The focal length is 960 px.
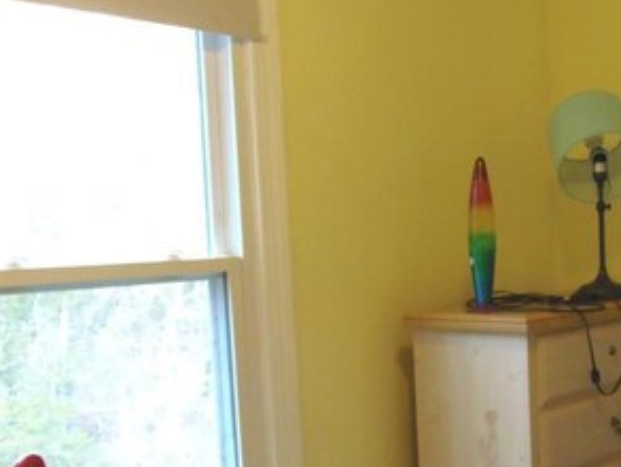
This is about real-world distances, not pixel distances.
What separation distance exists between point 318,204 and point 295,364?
1.31 ft

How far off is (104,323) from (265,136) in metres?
0.57

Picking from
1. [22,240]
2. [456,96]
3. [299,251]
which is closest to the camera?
[22,240]

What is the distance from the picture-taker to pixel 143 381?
2.14 metres

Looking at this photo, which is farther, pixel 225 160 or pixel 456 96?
pixel 456 96

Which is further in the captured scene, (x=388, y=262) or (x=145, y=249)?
(x=388, y=262)

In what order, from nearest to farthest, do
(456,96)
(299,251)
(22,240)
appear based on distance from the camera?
(22,240) → (299,251) → (456,96)

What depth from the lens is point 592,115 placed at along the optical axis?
8.18ft

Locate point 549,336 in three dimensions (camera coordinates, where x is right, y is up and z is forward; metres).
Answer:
(0.58, -0.25, 2.28)

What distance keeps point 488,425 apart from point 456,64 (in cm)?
108

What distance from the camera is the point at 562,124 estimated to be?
8.37 feet

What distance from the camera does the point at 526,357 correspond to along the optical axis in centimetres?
223

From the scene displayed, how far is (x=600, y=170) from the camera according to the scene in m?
2.60

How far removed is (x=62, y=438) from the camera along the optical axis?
200 cm

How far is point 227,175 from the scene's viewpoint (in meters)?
2.27

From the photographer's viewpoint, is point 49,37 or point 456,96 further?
point 456,96

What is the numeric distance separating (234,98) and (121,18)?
31 cm

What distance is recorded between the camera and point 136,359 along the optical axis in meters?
2.13

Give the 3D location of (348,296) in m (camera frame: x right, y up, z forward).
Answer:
(0.10, -0.16, 2.47)

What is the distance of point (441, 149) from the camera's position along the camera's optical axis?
108 inches

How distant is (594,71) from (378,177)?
943 millimetres

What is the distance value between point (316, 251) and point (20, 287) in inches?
29.6

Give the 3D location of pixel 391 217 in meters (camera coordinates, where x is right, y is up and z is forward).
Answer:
(0.22, 0.04, 2.59)
